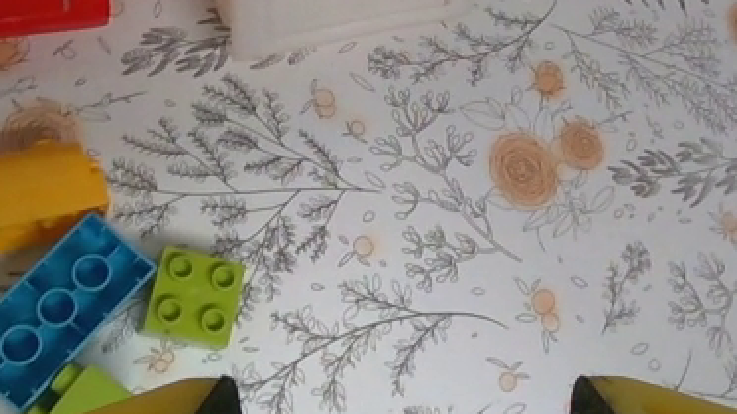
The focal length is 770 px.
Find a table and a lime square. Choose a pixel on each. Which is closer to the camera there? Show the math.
Table: at (682, 151), depth ≈ 43.6 cm
Lime square: at (195, 296), depth ≈ 28.4 cm
Depths: 28.4 < 43.6
Closer to the camera: lime square
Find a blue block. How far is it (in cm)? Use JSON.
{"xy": [52, 310], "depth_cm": 26.4}
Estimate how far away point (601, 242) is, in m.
0.392
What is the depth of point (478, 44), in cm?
40.0
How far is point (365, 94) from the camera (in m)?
0.363
